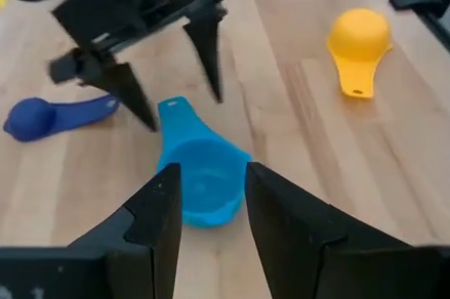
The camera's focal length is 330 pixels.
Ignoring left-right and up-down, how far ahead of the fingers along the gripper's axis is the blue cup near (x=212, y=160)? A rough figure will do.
6 inches
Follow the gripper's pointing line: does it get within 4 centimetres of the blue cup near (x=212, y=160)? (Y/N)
N
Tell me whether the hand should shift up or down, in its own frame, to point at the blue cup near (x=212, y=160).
down
